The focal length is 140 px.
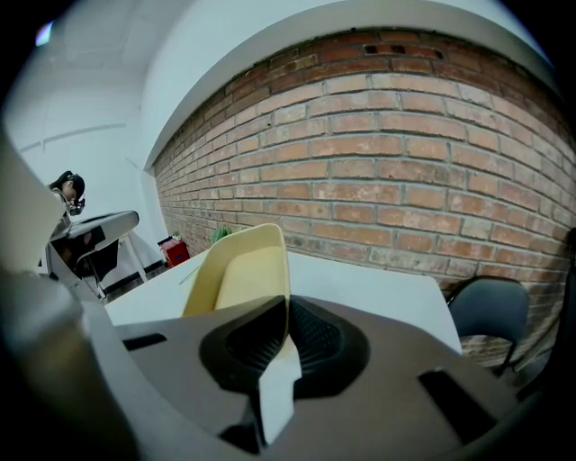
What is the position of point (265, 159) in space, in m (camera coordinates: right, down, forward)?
(-0.074, -0.232, 0.422)

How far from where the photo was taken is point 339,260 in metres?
0.40

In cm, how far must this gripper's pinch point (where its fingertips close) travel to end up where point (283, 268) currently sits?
5.4

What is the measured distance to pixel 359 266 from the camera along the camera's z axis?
0.37 meters

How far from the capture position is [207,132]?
0.53 m

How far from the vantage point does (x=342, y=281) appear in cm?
32.2

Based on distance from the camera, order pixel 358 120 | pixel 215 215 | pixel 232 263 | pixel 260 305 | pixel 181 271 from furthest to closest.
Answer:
pixel 215 215
pixel 181 271
pixel 358 120
pixel 232 263
pixel 260 305

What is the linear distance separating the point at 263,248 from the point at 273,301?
10.5cm

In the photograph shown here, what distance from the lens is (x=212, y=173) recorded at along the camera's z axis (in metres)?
0.59

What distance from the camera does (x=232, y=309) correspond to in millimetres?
79

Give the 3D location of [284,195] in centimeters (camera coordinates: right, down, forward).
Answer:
(-1.1, -10.8, 43.2)

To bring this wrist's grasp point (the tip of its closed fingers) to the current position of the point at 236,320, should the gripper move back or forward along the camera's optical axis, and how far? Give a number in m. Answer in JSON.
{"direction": "back", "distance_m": 0.041}

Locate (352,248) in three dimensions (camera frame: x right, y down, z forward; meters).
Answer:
(0.186, 0.055, 0.372)

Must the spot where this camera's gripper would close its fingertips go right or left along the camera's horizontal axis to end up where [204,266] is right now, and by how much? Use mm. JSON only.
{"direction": "left", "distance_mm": 105}

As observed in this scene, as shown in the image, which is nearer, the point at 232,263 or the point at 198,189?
the point at 232,263

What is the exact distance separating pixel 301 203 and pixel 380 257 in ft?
0.92

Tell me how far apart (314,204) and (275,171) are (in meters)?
0.17

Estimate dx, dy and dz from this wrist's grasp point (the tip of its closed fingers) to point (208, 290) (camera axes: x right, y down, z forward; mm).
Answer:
(-98, 28, 49)

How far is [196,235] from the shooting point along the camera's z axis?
92.0 centimetres

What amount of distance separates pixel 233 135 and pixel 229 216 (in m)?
0.35

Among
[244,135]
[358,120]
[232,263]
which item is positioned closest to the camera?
[232,263]

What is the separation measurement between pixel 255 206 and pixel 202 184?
41.4 centimetres

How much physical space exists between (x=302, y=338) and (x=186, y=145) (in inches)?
41.82

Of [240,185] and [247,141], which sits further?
[240,185]

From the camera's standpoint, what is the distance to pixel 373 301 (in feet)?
0.82

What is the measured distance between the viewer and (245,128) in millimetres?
420
